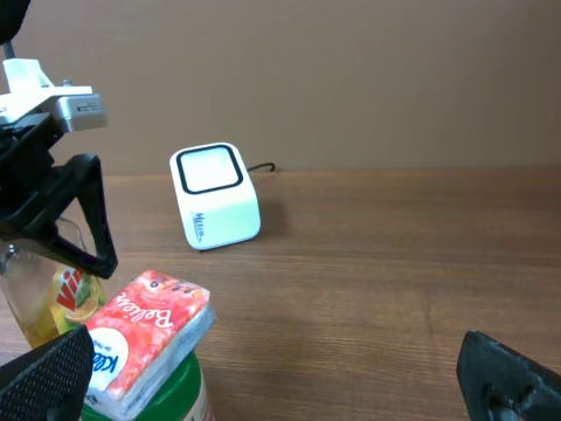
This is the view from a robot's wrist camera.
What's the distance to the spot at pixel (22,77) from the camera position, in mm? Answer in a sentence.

The distance from the camera to the spot at pixel (22,77) is 227 mm.

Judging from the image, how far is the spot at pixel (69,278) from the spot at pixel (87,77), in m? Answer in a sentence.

The 3D distance between the spot at pixel (69,278) and the spot at pixel (87,77) comes to 0.460 m.

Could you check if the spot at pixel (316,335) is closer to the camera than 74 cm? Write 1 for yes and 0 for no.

1

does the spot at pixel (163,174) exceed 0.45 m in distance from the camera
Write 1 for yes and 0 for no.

1

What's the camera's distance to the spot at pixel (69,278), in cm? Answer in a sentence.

From the lens, the spot at pixel (69,278) is about 24.9 cm away.

